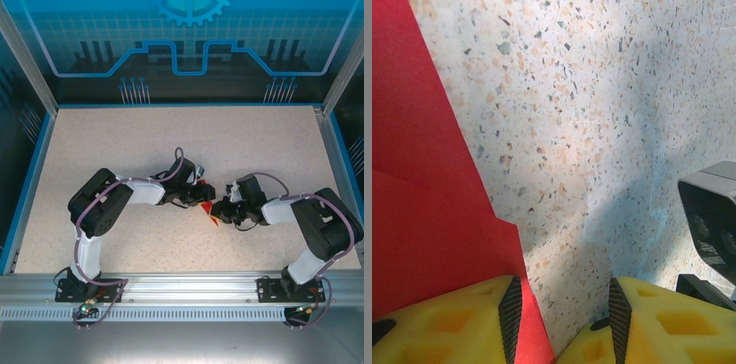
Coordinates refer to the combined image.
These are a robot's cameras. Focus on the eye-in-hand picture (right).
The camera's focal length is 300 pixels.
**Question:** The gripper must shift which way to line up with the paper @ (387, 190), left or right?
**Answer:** From what I can see, left.

